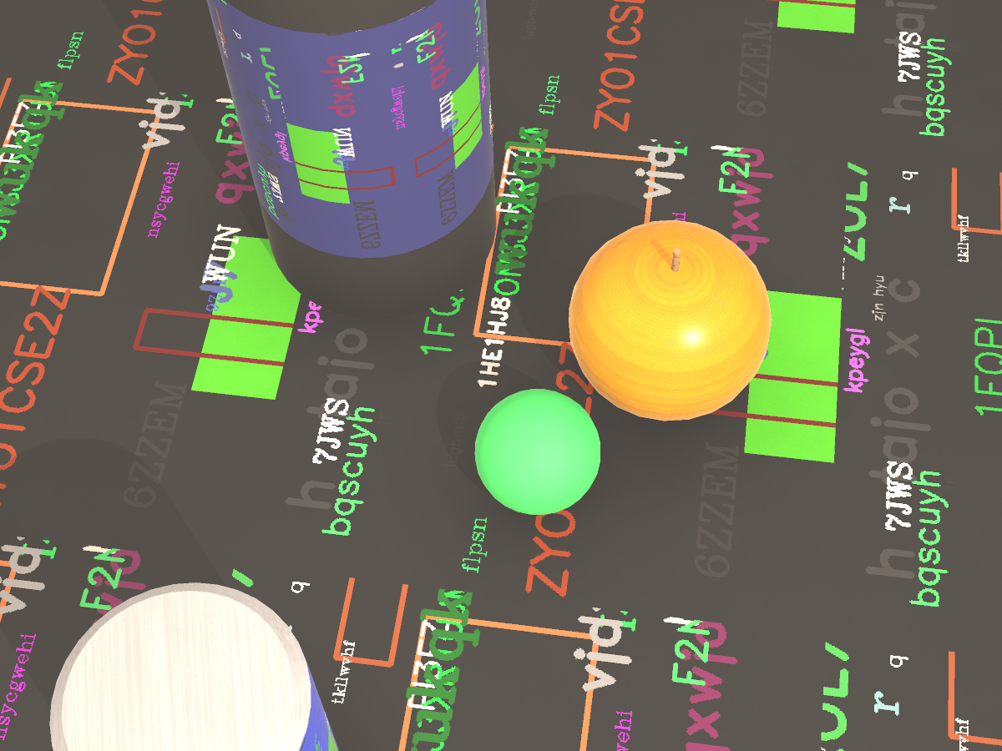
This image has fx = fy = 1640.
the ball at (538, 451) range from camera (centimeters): 53.5
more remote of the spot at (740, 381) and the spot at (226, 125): spot at (226, 125)
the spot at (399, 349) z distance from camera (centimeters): 60.4
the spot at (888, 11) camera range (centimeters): 68.1
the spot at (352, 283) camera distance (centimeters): 59.2
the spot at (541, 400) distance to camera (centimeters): 54.5
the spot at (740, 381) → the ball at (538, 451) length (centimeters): 7.4
